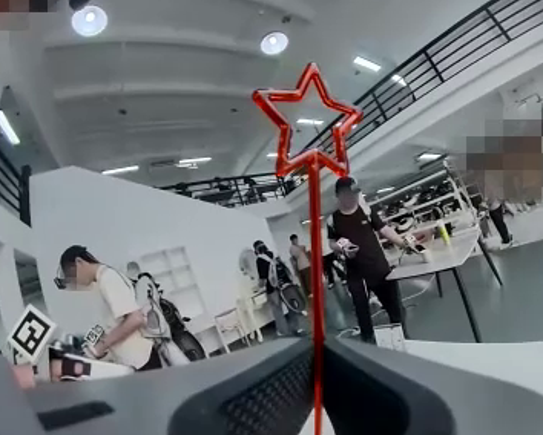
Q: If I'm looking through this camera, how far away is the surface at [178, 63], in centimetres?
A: 528.2 cm.
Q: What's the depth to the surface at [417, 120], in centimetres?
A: 329.1 cm.
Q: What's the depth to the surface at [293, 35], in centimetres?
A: 509.7 cm.
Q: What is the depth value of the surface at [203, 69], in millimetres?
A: 5701 mm.
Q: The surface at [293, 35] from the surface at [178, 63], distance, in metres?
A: 2.924 m.
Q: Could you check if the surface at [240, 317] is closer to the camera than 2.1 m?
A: No.
